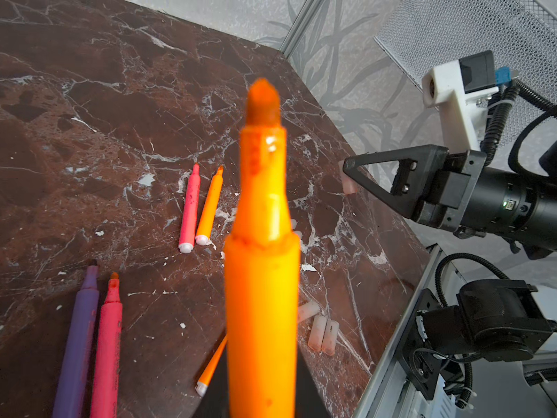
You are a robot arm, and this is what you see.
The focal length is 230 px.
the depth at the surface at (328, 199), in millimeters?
474 millimeters, roughly.
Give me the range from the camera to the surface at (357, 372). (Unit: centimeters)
Roughly 30.6 centimeters from the viewpoint.
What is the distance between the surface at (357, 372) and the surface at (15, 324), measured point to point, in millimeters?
About 344 millimeters, straight-line.
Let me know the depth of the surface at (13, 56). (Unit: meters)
I'd estimate 0.245 meters.
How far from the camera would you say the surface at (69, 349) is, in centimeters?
Maybe 15.7 centimeters.
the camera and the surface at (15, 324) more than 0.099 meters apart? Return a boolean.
true
